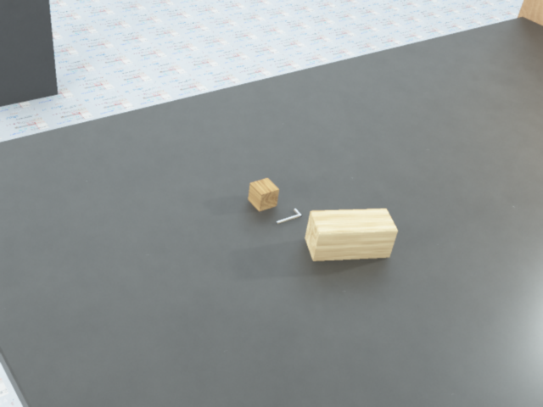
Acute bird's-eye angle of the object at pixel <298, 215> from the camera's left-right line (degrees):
33
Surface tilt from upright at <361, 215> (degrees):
90
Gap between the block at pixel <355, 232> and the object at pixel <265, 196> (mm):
66
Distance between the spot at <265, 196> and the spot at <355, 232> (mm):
126
